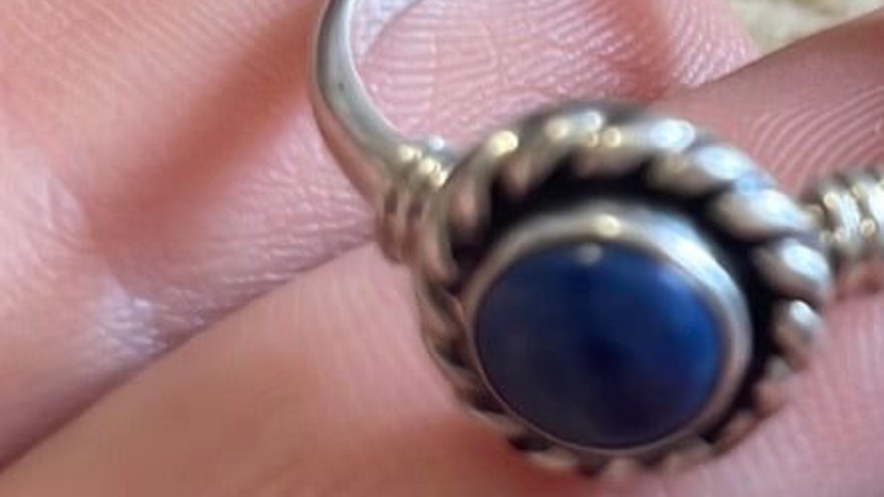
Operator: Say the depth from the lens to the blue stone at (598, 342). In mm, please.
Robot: 95 millimetres
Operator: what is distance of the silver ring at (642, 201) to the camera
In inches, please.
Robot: 3.8 inches
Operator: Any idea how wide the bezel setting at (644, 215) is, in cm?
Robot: 1.0 centimetres
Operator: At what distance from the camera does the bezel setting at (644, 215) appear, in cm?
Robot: 9.7 centimetres
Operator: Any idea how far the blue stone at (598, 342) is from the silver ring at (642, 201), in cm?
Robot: 0.4 centimetres
